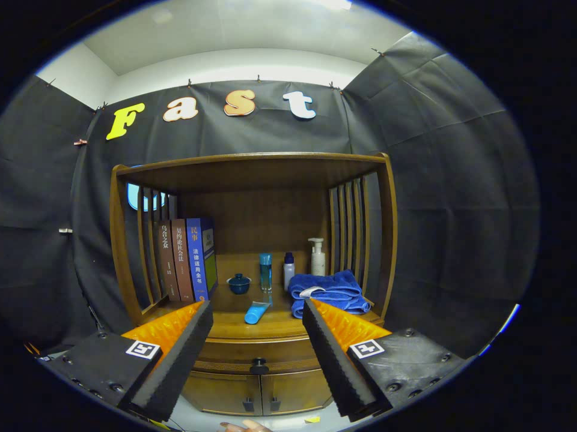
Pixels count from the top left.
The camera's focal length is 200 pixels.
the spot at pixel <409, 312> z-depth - 75.7 centimeters.
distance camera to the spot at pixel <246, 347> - 29.2 centimeters.
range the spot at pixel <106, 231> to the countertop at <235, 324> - 102.3 centimeters.
